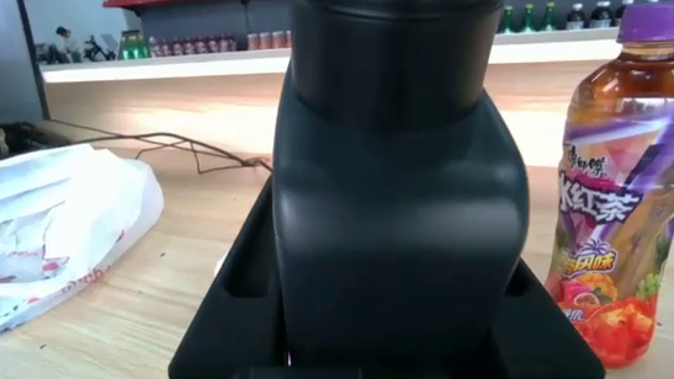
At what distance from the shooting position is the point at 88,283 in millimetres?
412

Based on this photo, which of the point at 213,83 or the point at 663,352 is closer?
the point at 663,352

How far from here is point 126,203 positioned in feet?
1.482

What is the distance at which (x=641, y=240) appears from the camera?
0.226 metres

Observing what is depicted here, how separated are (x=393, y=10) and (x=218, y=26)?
7.872ft

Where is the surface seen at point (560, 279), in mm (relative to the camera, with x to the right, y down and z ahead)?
(145, 59, 265)

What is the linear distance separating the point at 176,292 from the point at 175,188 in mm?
278

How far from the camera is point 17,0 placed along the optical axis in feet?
2.192

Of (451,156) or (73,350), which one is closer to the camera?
(451,156)

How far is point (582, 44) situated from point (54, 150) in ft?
2.116

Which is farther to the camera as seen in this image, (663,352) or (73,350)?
(73,350)

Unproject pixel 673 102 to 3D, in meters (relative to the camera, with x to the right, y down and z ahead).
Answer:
(0.159, -0.041, 0.194)

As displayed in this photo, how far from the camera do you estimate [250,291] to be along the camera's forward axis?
3.29 inches

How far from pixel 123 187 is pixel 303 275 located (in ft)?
1.524

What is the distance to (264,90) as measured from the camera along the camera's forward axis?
2.211 ft

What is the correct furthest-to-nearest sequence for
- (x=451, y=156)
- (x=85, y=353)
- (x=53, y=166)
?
1. (x=53, y=166)
2. (x=85, y=353)
3. (x=451, y=156)

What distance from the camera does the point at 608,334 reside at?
25.7 centimetres

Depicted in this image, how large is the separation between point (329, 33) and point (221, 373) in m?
0.056

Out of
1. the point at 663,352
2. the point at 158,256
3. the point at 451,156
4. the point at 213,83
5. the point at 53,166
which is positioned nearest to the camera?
the point at 451,156

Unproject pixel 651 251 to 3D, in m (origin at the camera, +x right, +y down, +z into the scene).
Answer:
(0.178, 0.035, 0.232)

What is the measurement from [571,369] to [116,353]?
351 mm

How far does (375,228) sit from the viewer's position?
57 mm

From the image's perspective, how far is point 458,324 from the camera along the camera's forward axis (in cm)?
7.0
